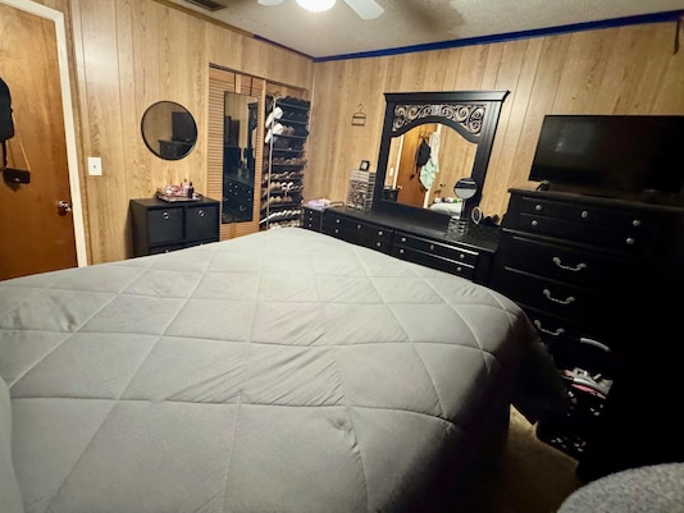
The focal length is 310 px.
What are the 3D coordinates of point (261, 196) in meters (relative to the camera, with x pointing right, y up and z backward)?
(-1.02, 0.76, -3.72)

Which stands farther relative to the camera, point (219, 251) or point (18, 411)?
point (219, 251)

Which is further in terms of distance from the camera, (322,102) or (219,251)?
(322,102)

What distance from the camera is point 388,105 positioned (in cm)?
329

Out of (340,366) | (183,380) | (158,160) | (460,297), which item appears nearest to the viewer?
(183,380)

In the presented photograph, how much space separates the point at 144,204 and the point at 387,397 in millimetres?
2539

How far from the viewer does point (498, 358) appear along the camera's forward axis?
1.24 m

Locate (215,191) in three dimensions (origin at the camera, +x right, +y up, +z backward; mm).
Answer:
(-1380, 716, -3174)

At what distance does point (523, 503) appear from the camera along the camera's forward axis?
148cm

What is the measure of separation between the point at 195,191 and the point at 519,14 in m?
3.10

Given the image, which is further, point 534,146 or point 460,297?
point 534,146

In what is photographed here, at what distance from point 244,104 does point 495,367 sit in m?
3.32

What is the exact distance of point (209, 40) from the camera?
2.67 metres

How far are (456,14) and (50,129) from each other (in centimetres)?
311

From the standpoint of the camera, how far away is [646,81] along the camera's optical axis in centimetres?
225

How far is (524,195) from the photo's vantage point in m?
2.36

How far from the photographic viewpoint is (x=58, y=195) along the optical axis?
206cm

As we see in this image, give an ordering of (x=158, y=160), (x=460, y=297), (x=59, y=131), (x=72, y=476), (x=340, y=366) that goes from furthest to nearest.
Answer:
1. (x=158, y=160)
2. (x=59, y=131)
3. (x=460, y=297)
4. (x=340, y=366)
5. (x=72, y=476)

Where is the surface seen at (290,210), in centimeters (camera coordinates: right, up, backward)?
(-73, 65, -413)

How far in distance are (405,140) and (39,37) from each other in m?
3.10

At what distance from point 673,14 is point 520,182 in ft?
4.29

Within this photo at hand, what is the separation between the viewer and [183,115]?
2.70 m

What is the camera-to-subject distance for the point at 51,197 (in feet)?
6.63
